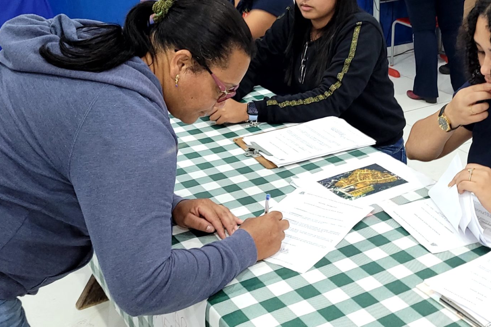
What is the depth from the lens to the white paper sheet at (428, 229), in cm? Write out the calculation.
Opposite edges: (379, 203), (477, 242)
Physical size parallel to the image plane ≈ 23.6 cm
Apparent size = √((477 - 379)² + (242 - 203)²) = 105 px
Focal length ≈ 670 px
Distance = focal length × physical size / apparent size = 670 × 23.6 / 105 = 150.6 cm
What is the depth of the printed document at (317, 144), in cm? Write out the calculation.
Opposite edges: (243, 137), (375, 142)
Physical size parallel to the image plane ≈ 38.6 cm
Apparent size = √((375 - 243)² + (142 - 137)²) = 132 px
Distance = focal length × physical size / apparent size = 670 × 38.6 / 132 = 195.9 cm
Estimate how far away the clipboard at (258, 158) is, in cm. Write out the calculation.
Opposite edges: (235, 137), (273, 168)
Physical size parallel to the image plane ≈ 13.9 cm
Apparent size = √((273 - 235)² + (168 - 137)²) = 49 px
Distance = focal length × physical size / apparent size = 670 × 13.9 / 49 = 190.1 cm
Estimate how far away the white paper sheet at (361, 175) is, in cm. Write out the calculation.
Opposite edges: (293, 179), (427, 183)
Physical size parallel to the image plane ≈ 34.4 cm
Apparent size = √((427 - 293)² + (183 - 179)²) = 134 px
Distance = focal length × physical size / apparent size = 670 × 34.4 / 134 = 172.0 cm
